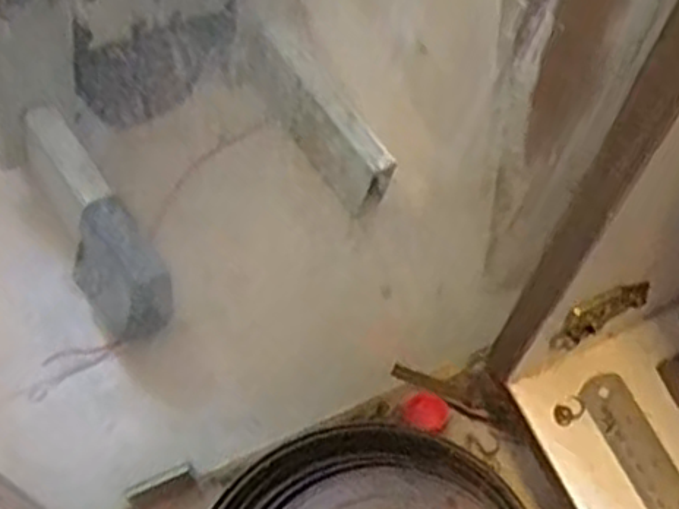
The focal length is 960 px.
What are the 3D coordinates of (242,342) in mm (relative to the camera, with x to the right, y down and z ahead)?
(-74, 67, 731)

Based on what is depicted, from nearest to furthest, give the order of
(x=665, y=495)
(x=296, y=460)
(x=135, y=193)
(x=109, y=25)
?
(x=665, y=495) → (x=296, y=460) → (x=109, y=25) → (x=135, y=193)

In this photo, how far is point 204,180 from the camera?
79.1 centimetres

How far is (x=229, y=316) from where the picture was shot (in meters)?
0.735

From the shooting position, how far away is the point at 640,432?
526 mm

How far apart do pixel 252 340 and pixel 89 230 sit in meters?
0.154

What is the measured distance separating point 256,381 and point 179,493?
0.358 ft

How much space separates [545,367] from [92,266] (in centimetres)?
32.5

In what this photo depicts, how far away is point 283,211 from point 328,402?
0.158m

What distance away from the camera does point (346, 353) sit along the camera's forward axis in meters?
0.738

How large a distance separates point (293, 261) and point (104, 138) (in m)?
0.180

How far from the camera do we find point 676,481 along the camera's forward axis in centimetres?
51.4

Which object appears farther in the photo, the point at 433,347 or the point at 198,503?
the point at 433,347

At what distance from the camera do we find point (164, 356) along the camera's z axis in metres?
0.726

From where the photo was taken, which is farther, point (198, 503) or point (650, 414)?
point (198, 503)

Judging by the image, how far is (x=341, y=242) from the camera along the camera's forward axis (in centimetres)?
75.5

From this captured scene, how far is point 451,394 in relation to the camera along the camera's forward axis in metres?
0.651

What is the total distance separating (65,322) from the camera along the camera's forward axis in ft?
2.340

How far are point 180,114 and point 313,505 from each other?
0.345 meters

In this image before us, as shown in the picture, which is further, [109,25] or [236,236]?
[236,236]

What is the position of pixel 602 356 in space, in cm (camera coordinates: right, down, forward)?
(15.0, 5.8, 54.3)

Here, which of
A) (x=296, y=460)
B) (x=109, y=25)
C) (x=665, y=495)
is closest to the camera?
(x=665, y=495)

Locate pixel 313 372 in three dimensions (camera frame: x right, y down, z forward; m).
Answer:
(-0.019, 0.090, 0.731)
